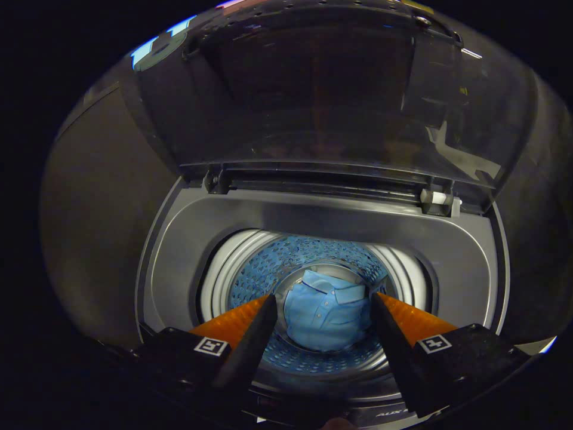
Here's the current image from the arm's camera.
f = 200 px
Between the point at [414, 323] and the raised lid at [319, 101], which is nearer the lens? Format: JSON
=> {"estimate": "point at [414, 323]"}
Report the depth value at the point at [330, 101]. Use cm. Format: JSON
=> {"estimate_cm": 11.4}
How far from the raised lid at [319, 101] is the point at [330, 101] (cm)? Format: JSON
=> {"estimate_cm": 0.8}
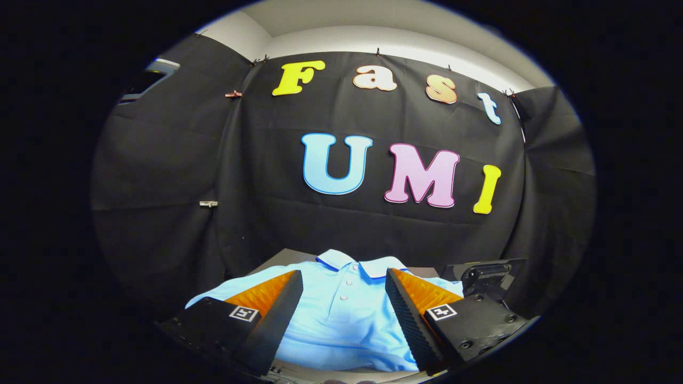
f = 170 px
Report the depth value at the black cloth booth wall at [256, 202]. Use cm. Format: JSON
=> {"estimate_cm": 76.4}
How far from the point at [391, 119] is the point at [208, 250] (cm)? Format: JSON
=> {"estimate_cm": 116.8}
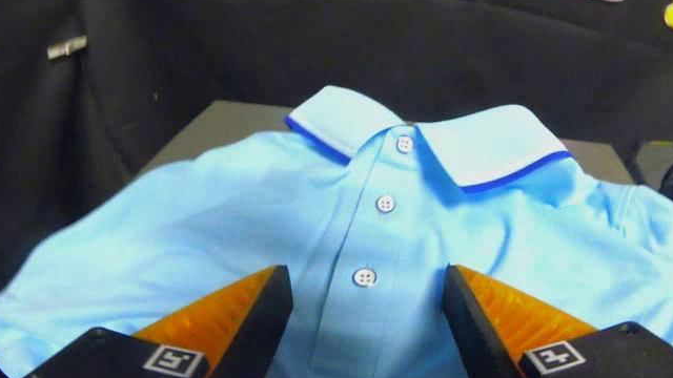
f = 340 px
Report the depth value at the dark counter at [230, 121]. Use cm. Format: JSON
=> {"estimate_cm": 29.4}
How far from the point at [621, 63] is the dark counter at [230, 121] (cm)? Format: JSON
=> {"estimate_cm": 80.1}
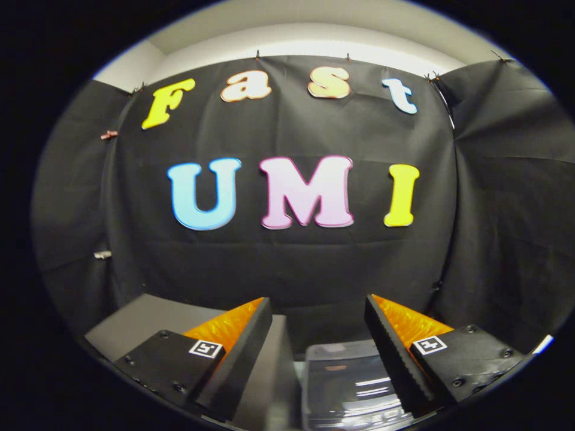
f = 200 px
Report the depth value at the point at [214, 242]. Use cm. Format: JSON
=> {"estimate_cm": 73.0}
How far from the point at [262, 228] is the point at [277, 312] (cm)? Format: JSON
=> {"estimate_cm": 42.5}
